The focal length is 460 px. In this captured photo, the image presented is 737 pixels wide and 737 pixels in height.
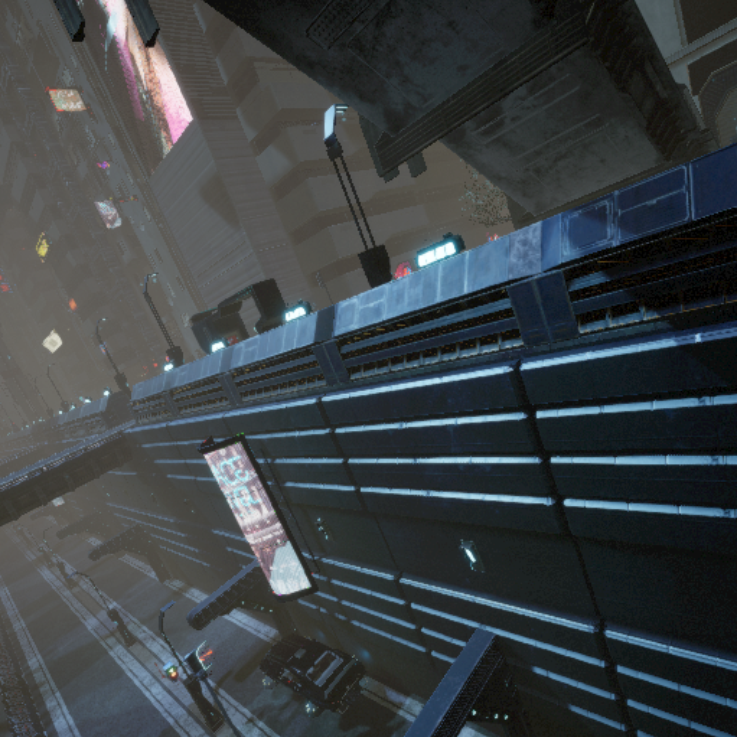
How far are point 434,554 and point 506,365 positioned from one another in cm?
634

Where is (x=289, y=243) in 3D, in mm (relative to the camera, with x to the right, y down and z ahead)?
(-5368, -8428, 32543)

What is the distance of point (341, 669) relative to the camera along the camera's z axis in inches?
648

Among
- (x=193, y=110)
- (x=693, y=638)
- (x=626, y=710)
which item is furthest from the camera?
(x=193, y=110)

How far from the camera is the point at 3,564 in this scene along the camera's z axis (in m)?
56.5

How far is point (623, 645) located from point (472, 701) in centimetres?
389

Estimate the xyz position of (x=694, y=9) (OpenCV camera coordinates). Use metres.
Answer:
(13.26, -14.47, 19.50)

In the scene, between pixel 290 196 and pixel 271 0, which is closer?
pixel 271 0

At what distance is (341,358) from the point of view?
39.3 feet

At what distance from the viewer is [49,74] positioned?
4615cm

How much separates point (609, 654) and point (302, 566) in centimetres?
1054

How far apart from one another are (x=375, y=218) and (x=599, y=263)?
89.3 feet

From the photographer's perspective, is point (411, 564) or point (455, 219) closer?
point (411, 564)

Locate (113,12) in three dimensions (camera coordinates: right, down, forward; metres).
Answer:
(-19.90, -27.66, 39.19)

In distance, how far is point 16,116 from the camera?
4692cm

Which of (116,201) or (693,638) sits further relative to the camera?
(116,201)

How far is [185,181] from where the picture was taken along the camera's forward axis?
108ft

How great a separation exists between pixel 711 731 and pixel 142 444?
25806mm

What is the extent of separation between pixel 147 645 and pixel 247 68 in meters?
35.2

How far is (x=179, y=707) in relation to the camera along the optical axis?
20.3m

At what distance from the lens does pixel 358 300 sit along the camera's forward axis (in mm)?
11564

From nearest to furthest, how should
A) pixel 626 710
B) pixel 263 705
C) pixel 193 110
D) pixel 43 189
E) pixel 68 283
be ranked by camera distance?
pixel 626 710
pixel 263 705
pixel 193 110
pixel 43 189
pixel 68 283

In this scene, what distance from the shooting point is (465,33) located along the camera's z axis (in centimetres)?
936
